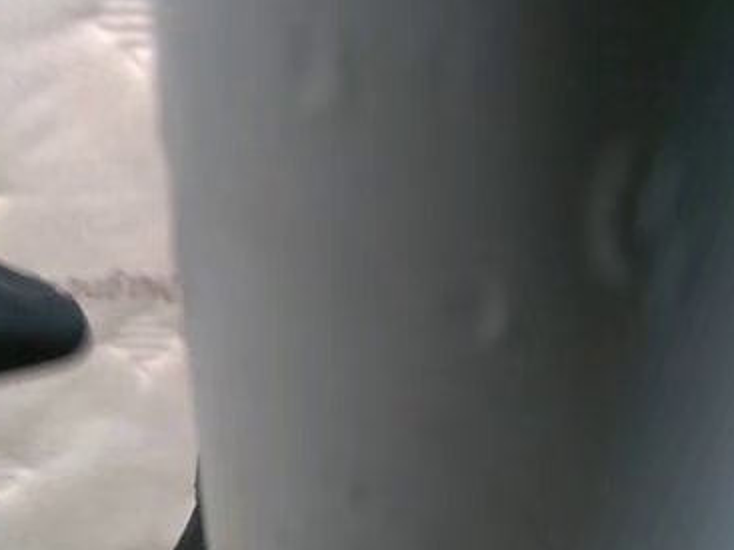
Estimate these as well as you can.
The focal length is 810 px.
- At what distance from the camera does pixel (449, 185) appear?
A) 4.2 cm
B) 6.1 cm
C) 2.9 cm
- A) 4.2 cm
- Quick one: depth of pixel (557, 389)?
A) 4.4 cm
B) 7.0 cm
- A) 4.4 cm
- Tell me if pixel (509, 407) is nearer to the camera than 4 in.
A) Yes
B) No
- A) Yes
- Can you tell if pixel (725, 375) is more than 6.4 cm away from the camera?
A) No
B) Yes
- A) No
